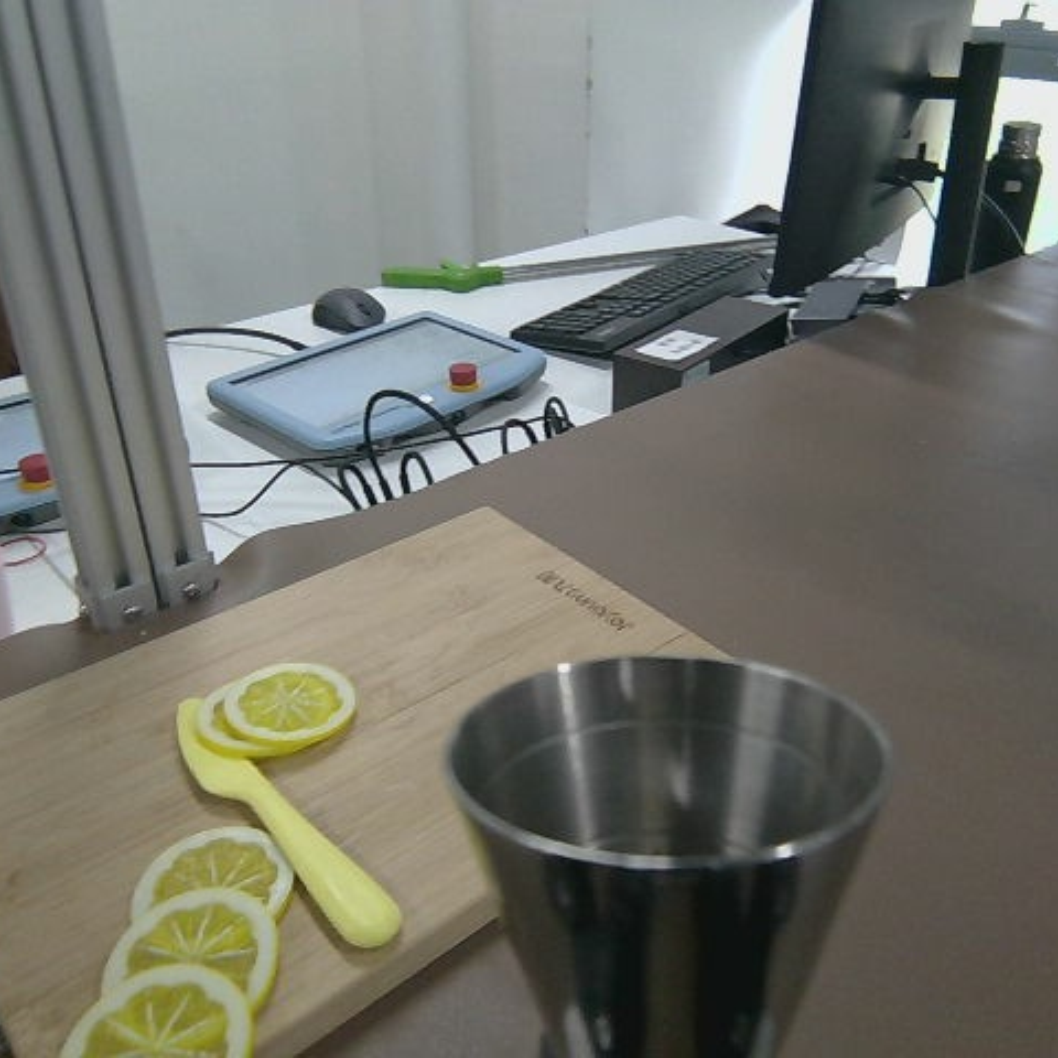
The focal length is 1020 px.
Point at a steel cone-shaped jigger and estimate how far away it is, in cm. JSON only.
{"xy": [671, 810], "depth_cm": 18.1}
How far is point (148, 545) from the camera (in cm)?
53.5
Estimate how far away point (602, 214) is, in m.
2.360
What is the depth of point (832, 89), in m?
0.868
